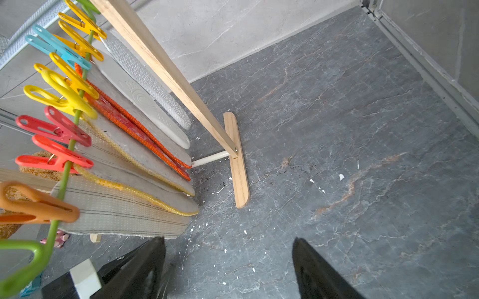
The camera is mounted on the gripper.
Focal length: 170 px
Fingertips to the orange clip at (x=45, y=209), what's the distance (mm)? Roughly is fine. Estimated at 146 mm.
